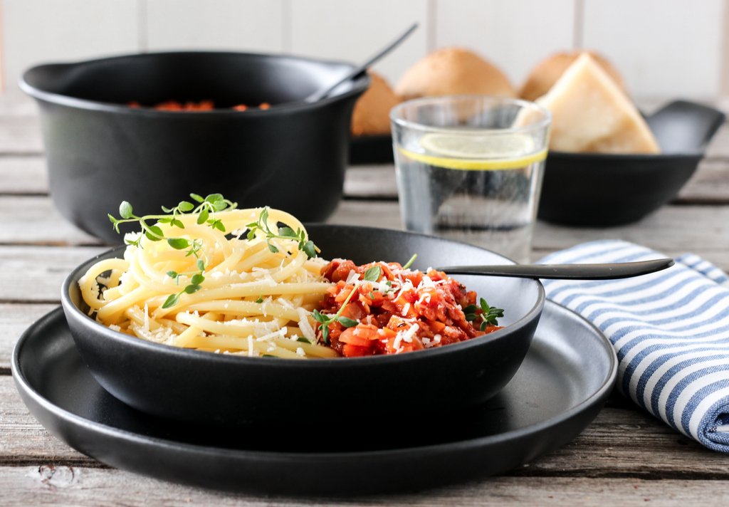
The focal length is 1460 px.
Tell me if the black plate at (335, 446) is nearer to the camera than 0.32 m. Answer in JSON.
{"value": false}

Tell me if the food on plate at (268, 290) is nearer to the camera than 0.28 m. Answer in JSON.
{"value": false}

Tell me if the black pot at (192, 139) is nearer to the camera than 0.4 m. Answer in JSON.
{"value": false}

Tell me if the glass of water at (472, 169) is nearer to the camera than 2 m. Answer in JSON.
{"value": true}

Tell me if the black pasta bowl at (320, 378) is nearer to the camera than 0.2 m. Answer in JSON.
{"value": false}

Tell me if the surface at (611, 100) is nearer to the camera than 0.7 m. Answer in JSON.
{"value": false}

